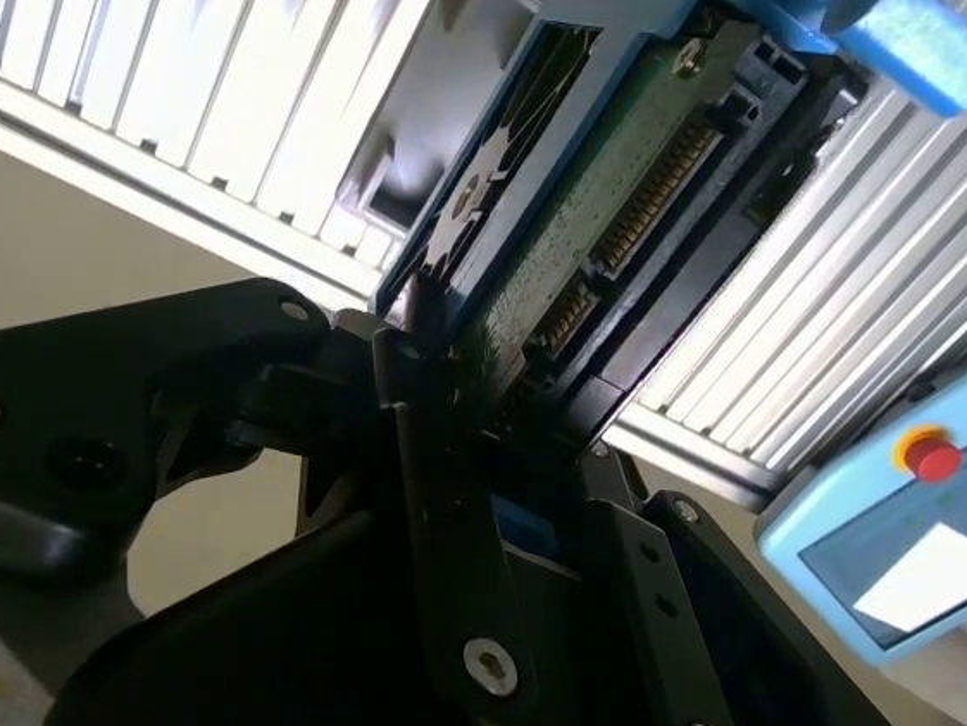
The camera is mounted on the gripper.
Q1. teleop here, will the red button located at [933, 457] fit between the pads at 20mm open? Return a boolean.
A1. False

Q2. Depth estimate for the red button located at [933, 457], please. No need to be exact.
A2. 0.42m.

